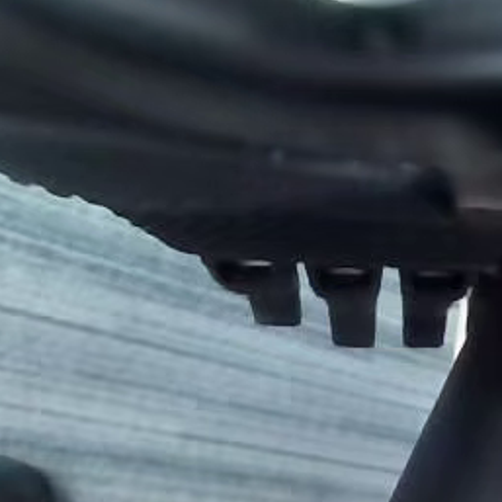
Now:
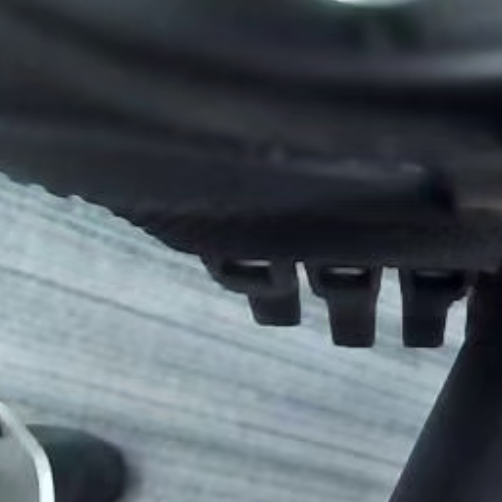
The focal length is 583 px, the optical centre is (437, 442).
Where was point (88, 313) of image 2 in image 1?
[0, 326]
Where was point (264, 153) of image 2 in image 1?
on the gripper
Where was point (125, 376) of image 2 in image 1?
[47, 392]
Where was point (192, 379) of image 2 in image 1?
[123, 391]
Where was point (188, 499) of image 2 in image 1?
out of view
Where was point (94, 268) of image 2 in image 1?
[3, 276]
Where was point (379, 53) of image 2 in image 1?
on the gripper
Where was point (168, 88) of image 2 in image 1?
on the gripper
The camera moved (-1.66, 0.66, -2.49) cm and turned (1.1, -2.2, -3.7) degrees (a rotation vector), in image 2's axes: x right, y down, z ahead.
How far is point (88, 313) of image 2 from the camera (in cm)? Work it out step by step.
In image 1: (0, 326)
Lens distortion: small
With the camera's turn undone = (0, 326) rotated by (-1.1, 2.2, 3.7) degrees = (43, 314)
Shift in x = 43 - 88 = -45 px
Pixels from centre = 43 - 437 = -394 px
Depth = (focal length * move right - pixels from centre * move ahead) / shift = (583 * (-1.66) - (-394) * (-2.49)) / (-45) = (-967.78 - 981.06) / (-45) = -1948.84 / (-45) = 43.3 cm
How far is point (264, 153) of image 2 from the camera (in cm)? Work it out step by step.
In image 1: it moves with the camera, so can't triangulate
Depth: about 4.8 cm
